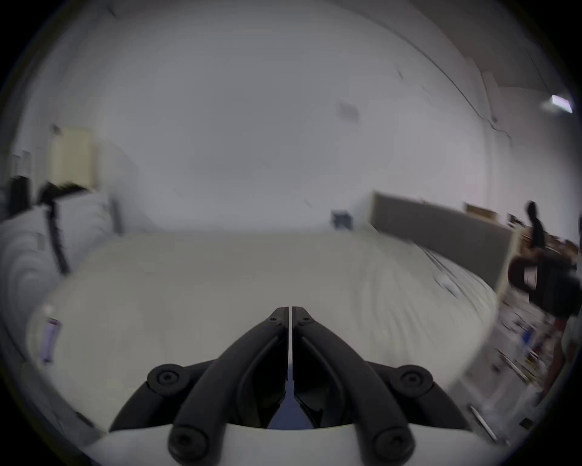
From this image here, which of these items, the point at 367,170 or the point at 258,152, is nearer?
the point at 258,152

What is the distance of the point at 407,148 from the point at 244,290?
1996 millimetres

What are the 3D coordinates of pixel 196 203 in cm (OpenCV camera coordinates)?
(-68.7, -21.9, 111.2)

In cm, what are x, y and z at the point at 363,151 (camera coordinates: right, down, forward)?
(63.4, -72.2, 132.8)

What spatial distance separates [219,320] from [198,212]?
972 millimetres

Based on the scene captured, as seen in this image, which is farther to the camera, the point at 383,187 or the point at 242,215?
the point at 383,187

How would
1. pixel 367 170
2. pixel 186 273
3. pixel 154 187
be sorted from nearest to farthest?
pixel 186 273 < pixel 154 187 < pixel 367 170

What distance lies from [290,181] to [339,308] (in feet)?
3.285

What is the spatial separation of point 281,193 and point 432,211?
1041 mm

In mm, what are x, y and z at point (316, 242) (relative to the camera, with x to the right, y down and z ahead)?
(149, 51, 1006)

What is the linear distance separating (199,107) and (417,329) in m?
1.664

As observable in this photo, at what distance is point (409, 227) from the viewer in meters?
0.987

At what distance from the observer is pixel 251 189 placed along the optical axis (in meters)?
1.193

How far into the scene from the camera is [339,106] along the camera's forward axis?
1152 millimetres

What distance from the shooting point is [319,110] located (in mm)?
1131

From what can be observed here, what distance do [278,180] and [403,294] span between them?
41.91 inches

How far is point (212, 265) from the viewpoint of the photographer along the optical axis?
64.6 centimetres

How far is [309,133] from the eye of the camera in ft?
3.850

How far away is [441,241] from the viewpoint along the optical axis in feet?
2.422

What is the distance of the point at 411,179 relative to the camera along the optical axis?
1.545 metres

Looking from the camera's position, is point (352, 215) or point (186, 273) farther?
point (352, 215)

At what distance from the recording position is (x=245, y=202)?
3.955ft

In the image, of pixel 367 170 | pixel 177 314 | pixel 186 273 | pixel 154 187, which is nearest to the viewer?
pixel 177 314
